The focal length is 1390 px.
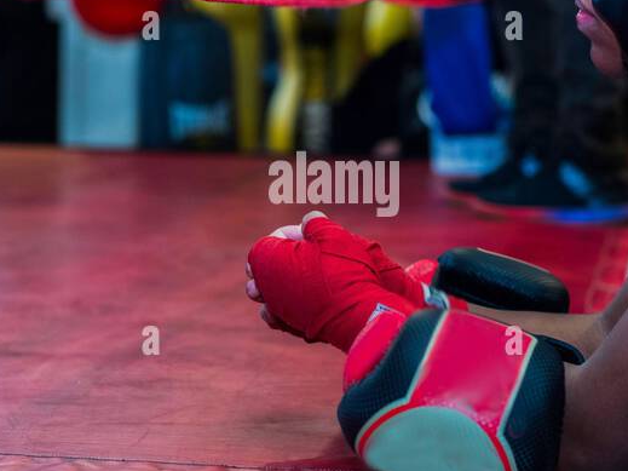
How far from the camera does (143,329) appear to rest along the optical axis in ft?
5.62

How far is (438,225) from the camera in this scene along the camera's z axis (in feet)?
8.49

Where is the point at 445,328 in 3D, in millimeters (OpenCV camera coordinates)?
(99, 70, 1048)

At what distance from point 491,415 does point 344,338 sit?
9.5 inches

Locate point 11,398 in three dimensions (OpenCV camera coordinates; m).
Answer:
(-0.30, 0.16, 1.37)

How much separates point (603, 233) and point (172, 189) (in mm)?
1103

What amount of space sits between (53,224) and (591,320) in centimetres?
146

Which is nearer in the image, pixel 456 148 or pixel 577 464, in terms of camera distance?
pixel 577 464

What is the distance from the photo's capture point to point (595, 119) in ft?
8.94

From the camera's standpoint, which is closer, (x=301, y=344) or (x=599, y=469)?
(x=599, y=469)

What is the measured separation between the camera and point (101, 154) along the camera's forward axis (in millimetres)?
4069

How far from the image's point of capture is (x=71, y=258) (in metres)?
2.23

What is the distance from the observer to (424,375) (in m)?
1.03

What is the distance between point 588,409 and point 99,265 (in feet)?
4.16

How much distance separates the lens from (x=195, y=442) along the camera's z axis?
1229 mm

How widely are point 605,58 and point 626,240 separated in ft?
4.40

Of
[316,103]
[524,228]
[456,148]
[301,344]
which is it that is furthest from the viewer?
[316,103]

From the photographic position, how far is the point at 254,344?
1646mm

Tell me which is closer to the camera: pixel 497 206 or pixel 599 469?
pixel 599 469

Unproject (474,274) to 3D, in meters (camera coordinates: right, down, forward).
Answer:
(0.16, 0.04, 1.36)

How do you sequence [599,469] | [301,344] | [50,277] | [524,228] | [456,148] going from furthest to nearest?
1. [456,148]
2. [524,228]
3. [50,277]
4. [301,344]
5. [599,469]

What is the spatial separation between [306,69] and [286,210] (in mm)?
4330

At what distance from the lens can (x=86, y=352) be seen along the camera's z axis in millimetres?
1576
